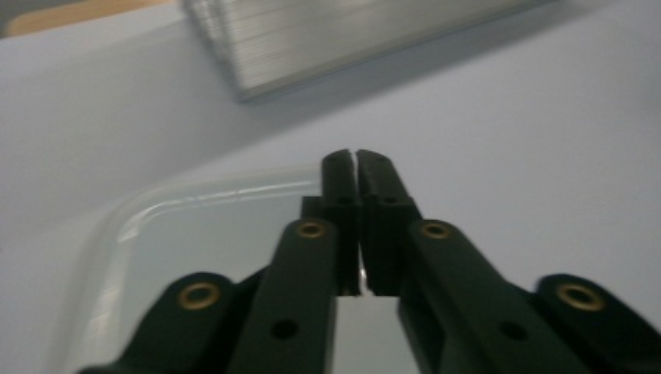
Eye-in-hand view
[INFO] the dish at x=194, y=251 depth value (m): 0.197
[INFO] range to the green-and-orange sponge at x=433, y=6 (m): Not in frame
